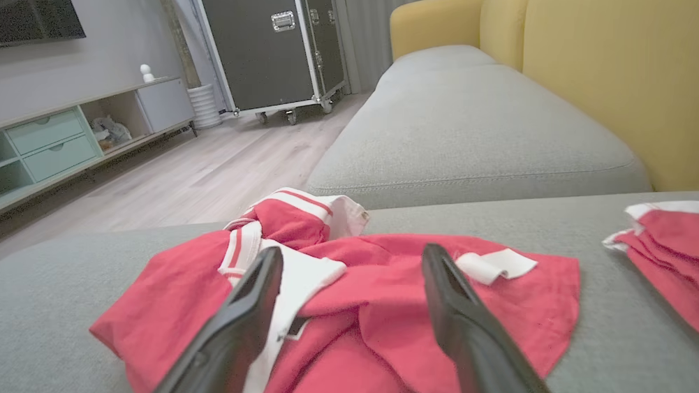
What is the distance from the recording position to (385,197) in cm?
56.8

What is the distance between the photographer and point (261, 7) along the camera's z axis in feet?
7.791

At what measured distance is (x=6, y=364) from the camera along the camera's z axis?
0.250 m

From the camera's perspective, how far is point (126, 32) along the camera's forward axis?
276.4 cm

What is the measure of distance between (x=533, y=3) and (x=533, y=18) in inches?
2.32

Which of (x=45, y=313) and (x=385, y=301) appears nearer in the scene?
(x=385, y=301)

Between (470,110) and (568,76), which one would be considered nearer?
(470,110)

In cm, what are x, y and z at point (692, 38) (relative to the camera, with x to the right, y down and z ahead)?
(45.0, -20.9, 45.1)

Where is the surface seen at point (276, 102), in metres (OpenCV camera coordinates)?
(-0.542, -0.692, 2.635)

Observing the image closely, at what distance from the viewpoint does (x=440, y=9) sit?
7.879 ft

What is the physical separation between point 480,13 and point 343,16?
56.30 inches

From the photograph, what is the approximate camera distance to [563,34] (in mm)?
929

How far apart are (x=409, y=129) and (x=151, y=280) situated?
56.7cm

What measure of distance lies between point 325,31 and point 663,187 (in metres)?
2.746

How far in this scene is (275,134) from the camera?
249.6 cm

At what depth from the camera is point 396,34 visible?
255.6cm

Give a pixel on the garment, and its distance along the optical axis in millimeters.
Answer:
(354,320), 192 millimeters

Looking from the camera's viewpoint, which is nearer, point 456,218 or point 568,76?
point 456,218
